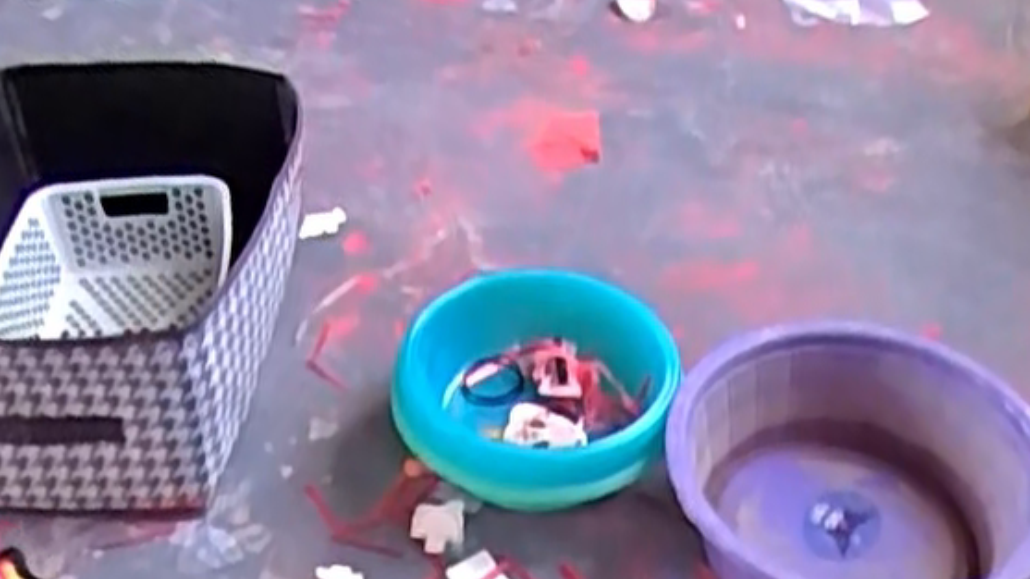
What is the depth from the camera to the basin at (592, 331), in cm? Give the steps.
Edge pixels: (389, 384), (680, 384)
Real size across the line of sight ≈ 24.2 cm
Apparent size = 680 - 389 = 291 px
Focal length ≈ 1260 px
Distance = focal length × real size / apparent size = 1260 × 24.2 / 291 = 104.8 cm
